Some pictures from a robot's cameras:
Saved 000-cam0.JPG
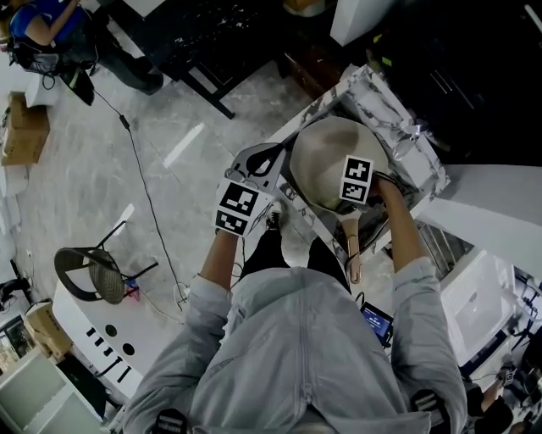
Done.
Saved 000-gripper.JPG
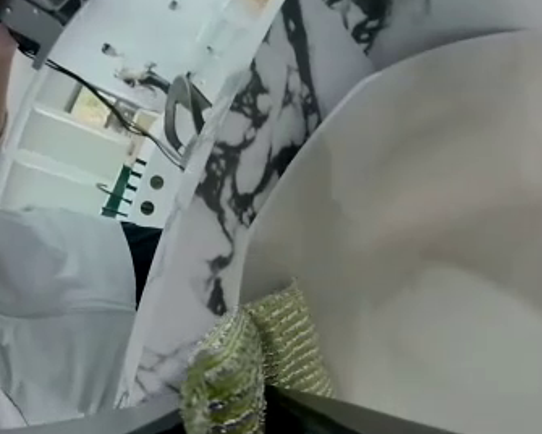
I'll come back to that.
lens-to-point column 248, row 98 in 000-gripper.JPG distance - 137 millimeters
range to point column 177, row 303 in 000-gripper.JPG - 127 millimeters
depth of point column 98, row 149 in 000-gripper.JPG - 3521 millimeters
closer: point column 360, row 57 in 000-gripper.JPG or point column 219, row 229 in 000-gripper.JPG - point column 219, row 229 in 000-gripper.JPG
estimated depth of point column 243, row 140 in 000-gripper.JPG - 140 millimeters
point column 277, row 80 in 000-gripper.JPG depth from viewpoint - 148 millimeters
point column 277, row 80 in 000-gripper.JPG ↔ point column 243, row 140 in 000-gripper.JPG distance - 46 millimeters
